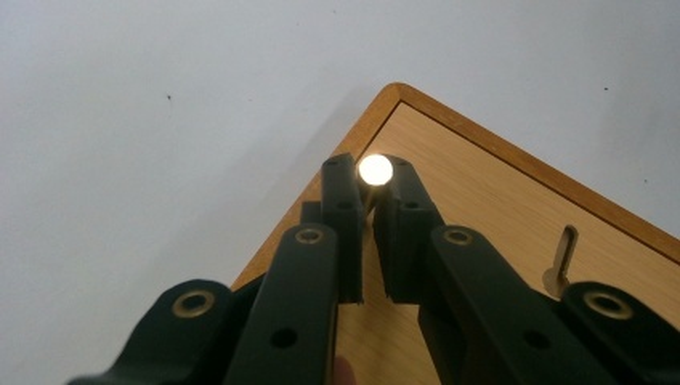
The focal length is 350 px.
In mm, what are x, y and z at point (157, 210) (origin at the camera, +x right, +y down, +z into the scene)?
(-65, 6, 123)

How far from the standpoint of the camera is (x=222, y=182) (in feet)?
0.433

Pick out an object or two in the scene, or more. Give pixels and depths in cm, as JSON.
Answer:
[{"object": "small shiny peg", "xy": [374, 169], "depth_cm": 9.8}]

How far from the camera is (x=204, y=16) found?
6.24 inches

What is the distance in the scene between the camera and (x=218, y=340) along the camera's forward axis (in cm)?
5.4

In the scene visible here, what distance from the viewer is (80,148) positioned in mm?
126

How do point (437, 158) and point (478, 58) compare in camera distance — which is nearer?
point (437, 158)

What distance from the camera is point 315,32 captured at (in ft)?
0.551

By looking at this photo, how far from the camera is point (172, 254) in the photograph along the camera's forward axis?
0.119 metres

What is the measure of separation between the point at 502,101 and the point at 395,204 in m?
0.128

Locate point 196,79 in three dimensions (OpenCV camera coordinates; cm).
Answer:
(-6.1, -4.8, 14.6)

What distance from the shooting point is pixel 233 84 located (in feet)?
0.488

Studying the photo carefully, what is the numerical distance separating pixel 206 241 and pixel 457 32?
16.5cm

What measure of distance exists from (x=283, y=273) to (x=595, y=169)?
0.180 metres

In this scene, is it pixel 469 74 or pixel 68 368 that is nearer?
pixel 68 368

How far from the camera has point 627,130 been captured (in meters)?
0.188

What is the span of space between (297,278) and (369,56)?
0.138 metres

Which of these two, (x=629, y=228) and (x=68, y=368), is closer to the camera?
(x=68, y=368)
